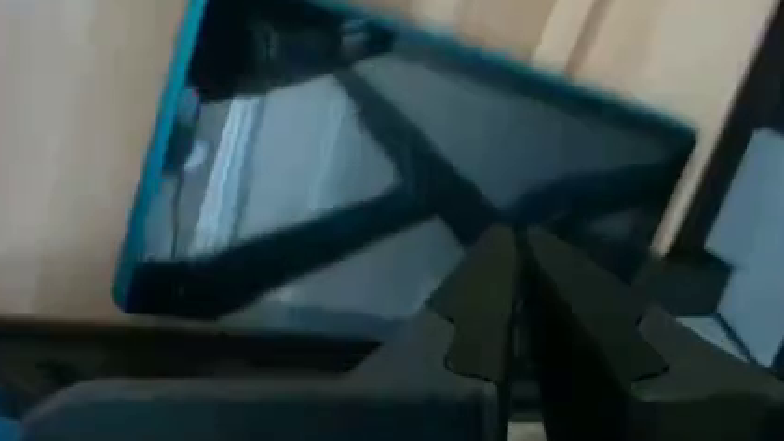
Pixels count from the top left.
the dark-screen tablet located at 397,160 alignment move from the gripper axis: 1.2 in to the left, 0.8 in down
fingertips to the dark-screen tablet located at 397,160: 4.2 in
